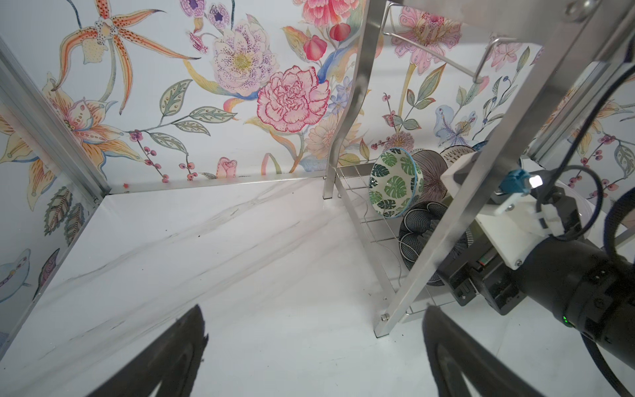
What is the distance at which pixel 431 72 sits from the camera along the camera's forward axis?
504 millimetres

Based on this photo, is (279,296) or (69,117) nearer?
(279,296)

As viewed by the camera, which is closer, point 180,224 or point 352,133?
point 180,224

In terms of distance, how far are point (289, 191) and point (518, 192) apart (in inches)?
15.94

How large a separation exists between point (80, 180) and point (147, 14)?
1.132ft

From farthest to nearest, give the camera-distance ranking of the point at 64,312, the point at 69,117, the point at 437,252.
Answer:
1. the point at 69,117
2. the point at 64,312
3. the point at 437,252

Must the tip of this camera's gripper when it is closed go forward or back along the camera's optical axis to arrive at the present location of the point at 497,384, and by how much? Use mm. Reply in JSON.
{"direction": "back", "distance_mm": 36}

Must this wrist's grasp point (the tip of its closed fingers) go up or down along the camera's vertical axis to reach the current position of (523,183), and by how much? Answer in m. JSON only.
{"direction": "up", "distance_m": 0.058}

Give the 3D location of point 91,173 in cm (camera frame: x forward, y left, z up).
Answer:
(47.0, 47.1, 3.9)

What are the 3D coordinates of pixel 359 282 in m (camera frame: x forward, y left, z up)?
(0.373, -0.075, -0.138)

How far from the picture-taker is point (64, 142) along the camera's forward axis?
0.421 m

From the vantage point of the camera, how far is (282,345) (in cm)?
30.6

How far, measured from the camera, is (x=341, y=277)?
37.7 cm

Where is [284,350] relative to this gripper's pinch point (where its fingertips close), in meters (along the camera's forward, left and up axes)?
(0.207, 0.040, -0.148)

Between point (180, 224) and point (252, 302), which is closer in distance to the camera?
point (252, 302)

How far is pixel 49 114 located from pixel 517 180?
0.670 m

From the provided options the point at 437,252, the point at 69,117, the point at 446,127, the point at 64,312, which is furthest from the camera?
the point at 446,127

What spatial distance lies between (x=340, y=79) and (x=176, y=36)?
302 millimetres

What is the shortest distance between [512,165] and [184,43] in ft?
1.564

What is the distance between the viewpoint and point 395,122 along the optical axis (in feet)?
1.853

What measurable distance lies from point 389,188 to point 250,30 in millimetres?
376

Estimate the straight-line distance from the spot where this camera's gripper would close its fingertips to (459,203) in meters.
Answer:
0.146

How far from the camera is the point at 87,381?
26.9cm

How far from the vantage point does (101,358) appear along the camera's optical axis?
28.4 cm

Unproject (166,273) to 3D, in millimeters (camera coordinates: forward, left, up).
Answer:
(365, 242, -123)

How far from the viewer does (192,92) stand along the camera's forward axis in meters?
0.429

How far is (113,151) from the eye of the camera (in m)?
0.467
